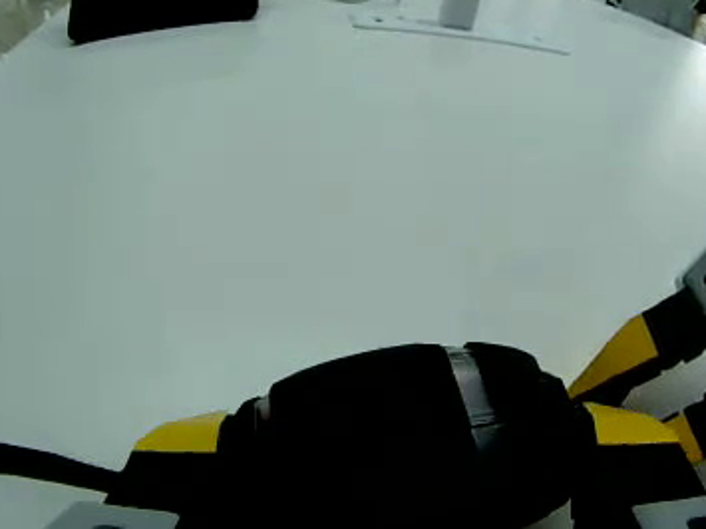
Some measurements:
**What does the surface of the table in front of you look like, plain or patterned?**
It is plain and smooth, with no pattern.

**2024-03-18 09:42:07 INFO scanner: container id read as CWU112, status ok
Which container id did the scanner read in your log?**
CWU112

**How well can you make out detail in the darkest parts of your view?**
Hardly at all, because the dark areas are almost solid black.

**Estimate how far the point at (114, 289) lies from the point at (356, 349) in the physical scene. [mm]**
118 millimetres

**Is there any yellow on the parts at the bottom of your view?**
Yes, there is.

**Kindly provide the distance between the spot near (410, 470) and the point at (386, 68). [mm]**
339 millimetres

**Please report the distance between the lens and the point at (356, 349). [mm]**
173 millimetres

